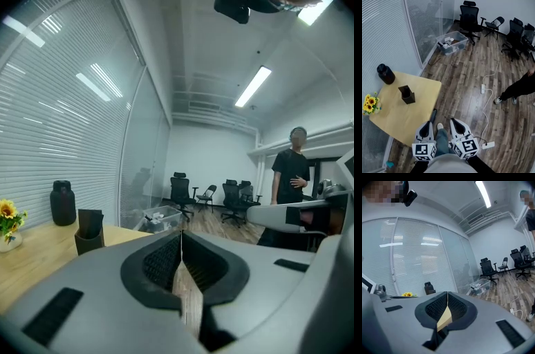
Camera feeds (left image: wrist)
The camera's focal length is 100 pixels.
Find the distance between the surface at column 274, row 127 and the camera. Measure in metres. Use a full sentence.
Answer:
The surface at column 274, row 127 appears at a camera distance of 2.251m.
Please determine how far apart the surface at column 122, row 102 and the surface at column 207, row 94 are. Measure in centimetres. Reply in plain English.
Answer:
Straight-line distance, the surface at column 122, row 102 to the surface at column 207, row 94: 226.5cm.
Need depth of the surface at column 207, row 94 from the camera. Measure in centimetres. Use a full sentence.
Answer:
From the viewpoint of this photo, the surface at column 207, row 94 is 214.7cm away.
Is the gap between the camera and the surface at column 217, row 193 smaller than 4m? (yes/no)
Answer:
yes
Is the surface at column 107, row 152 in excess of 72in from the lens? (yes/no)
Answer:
no
